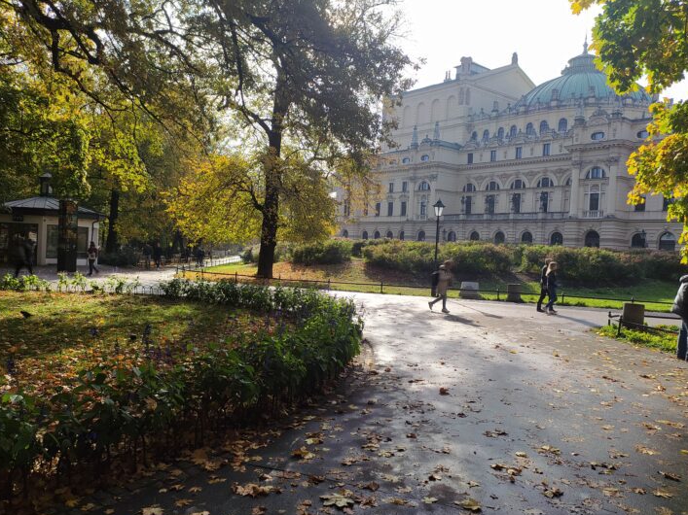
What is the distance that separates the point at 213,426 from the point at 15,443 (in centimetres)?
226

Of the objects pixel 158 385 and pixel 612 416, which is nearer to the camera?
pixel 158 385

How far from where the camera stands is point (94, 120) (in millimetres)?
15363

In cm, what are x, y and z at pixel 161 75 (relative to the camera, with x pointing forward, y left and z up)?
(1146, 427, 425)

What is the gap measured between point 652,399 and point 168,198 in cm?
2651

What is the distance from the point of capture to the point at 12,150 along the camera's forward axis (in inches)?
581

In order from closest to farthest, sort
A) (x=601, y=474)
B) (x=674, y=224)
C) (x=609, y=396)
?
(x=601, y=474) < (x=609, y=396) < (x=674, y=224)

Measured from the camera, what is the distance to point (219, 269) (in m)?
40.6

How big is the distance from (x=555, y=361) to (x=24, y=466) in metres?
9.17

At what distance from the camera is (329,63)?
1176 cm

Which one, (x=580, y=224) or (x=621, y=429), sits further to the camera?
(x=580, y=224)

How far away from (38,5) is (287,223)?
16.5 meters

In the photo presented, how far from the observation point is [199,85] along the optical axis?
14176 mm

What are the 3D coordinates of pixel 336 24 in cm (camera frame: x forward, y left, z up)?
(1329, 21, 625)

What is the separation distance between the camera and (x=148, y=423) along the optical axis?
14.7 ft

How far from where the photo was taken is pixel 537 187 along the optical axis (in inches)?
2748

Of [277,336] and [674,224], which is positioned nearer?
[277,336]

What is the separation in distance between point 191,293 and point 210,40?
7.66m

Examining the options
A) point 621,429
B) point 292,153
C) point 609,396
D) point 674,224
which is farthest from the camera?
point 674,224

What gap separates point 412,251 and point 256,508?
3295 centimetres

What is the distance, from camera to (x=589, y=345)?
12.0 m

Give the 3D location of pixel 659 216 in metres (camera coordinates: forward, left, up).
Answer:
(59.67, -37.52, 4.92)

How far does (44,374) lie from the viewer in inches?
267
